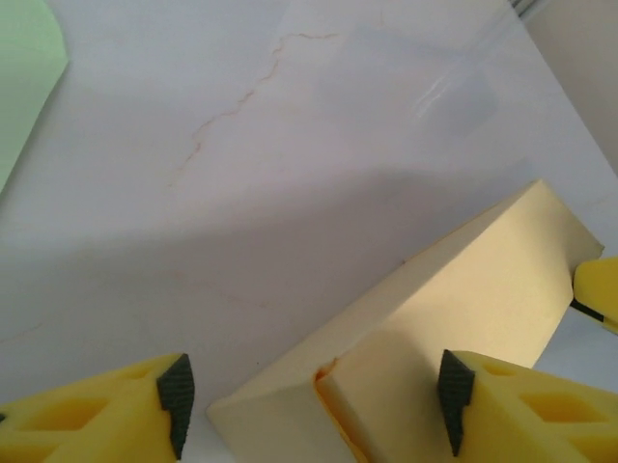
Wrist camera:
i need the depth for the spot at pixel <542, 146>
~431mm.
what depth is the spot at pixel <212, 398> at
~164mm.
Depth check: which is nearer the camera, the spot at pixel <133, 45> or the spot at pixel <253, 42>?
The spot at pixel <133, 45>.
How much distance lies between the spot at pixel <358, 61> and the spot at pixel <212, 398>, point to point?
~292mm.
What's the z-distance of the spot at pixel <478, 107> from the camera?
~400mm.
